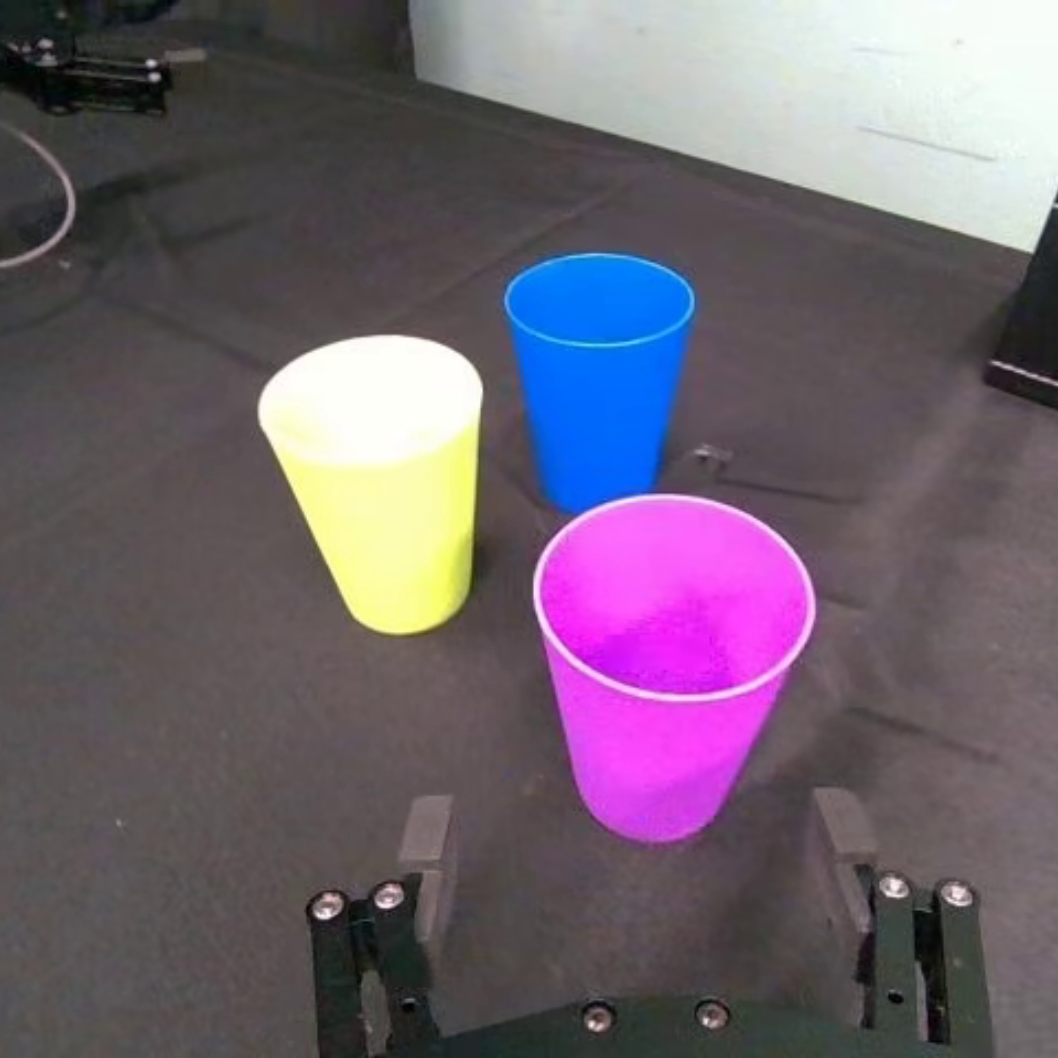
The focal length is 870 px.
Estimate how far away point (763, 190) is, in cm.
55.4
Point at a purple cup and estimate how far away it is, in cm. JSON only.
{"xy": [673, 605], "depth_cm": 24.3}
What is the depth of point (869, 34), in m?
0.727
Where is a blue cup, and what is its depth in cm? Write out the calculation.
Location: (600, 320)
Edges: (522, 394), (682, 362)
Apparent size = √((682 - 522)² + (394 - 362)²) = 163 px
Physical size ≈ 5.6 cm
Depth = focal length × physical size / apparent size = 870 × 5.6 / 163 = 29.9 cm
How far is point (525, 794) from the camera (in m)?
0.251
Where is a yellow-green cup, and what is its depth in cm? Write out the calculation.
Location: (371, 419)
Edges: (341, 342), (464, 601)
Apparent size = √((464 - 341)² + (601 - 342)²) = 287 px
Physical size ≈ 9.3 cm
Depth = focal length × physical size / apparent size = 870 × 9.3 / 287 = 28.2 cm
